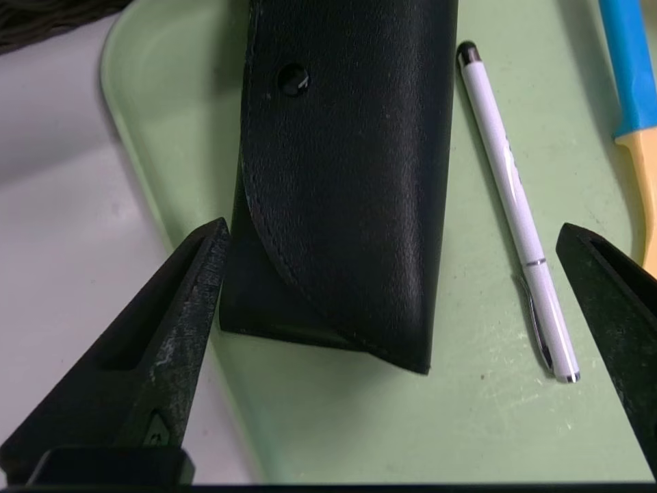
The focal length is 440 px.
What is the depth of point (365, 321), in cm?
13.4
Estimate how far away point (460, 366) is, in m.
0.171
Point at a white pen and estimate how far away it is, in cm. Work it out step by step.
Location: (516, 205)
Edges: (463, 42), (566, 382)
Apparent size = √((566 − 463)² + (382 − 42)²) = 355 px
Physical size ≈ 14.0 cm
Distance = focal length × physical size ÷ apparent size = 440 × 14.0 ÷ 355 = 17.4 cm
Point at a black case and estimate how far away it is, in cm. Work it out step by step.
Location: (345, 177)
Edges: (239, 168), (446, 187)
Apparent size = √((446 − 239)² + (187 − 168)²) = 208 px
Physical size ≈ 6.6 cm
Distance = focal length × physical size ÷ apparent size = 440 × 6.6 ÷ 208 = 14.0 cm
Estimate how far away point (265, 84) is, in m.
0.139
